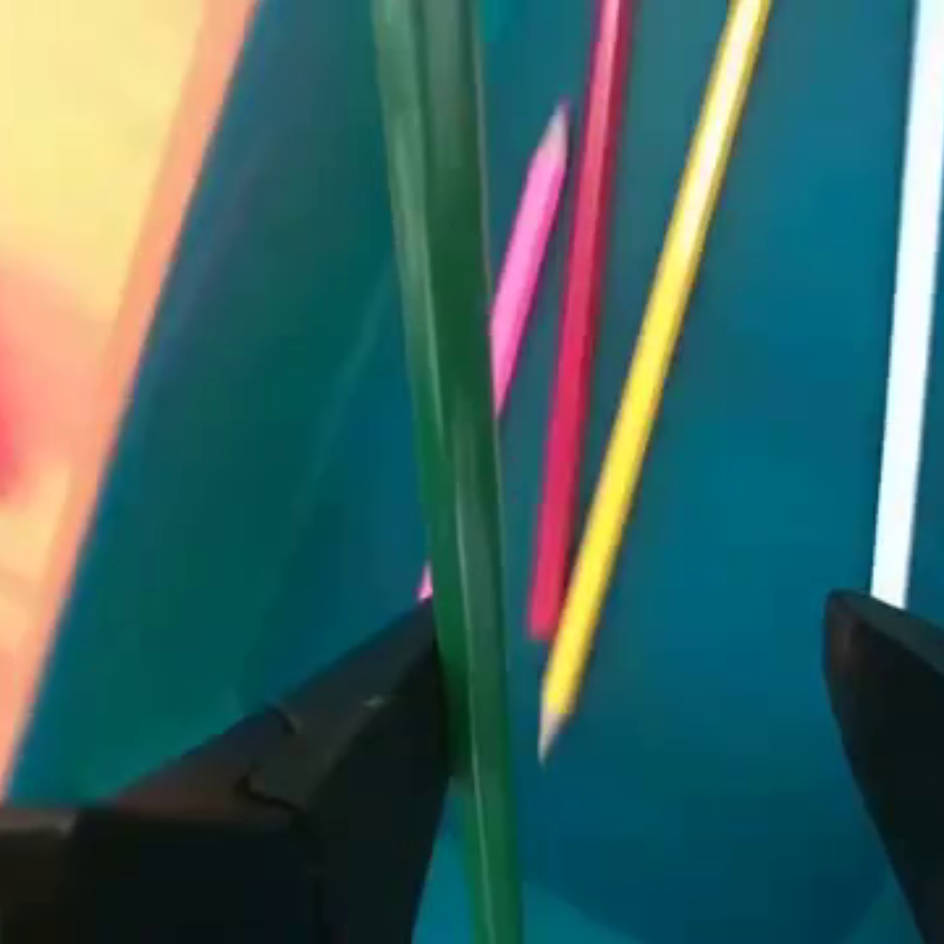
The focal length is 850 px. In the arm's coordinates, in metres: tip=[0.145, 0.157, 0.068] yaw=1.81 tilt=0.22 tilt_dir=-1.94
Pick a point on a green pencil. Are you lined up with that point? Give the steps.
Green pencil: pixel (462, 630)
Where the gripper would land: (677, 478)
Gap right in the picture ≈ -0.017 m
Gap up in the picture ≈ 0.008 m, ignoring height (the point only appears below the landing spot because of the viewpoint)
Picture right, in the arm's axes = (cos(yaw), sin(yaw)) = (cos(1.81), sin(1.81)) = (-0.237, 0.972)
Picture up, in the arm's axes = (-sin(yaw), cos(yaw)) = (-0.972, -0.237)
Move = gap right · picture right + gap up · picture up = -0.017 · (-0.237, 0.972) + 0.008 · (-0.972, -0.237) = (-0.004, -0.018) m
Goal = tip + move = (0.145, 0.157) + (-0.004, -0.018) = (0.141, 0.139) m
Length of the move = √((-0.004)² + (-0.018)²) = 0.018 m
Lined up (within 0.02 m)? 0.018 < 0.02, so yes
